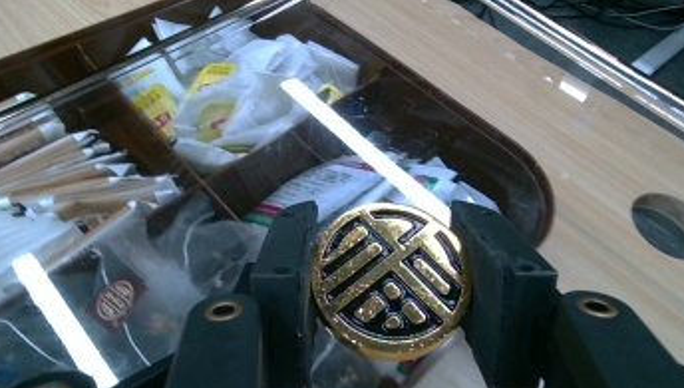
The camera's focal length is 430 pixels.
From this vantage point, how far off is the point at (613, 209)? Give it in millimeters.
About 277 millimeters

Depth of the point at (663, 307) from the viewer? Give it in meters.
About 0.239 meters

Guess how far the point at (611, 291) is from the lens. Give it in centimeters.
About 24.3 centimeters

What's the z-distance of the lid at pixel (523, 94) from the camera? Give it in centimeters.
About 33.7 centimeters

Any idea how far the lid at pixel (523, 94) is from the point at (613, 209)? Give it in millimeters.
About 112 millimeters

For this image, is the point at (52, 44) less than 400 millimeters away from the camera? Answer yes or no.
Yes

